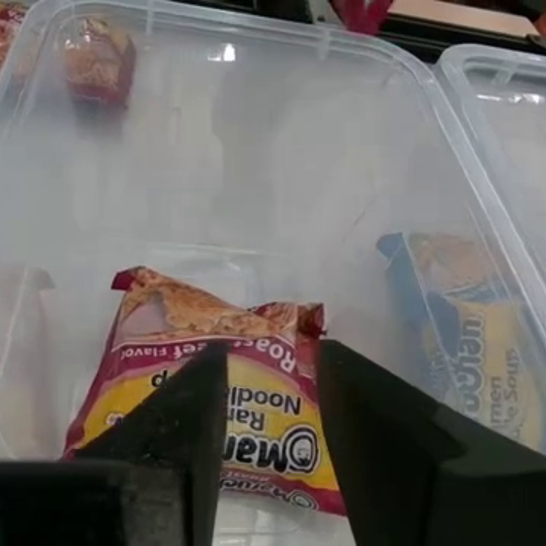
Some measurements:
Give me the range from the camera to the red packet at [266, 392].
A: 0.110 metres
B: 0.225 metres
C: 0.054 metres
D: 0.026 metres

B

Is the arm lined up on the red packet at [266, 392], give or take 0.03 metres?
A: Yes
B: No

B

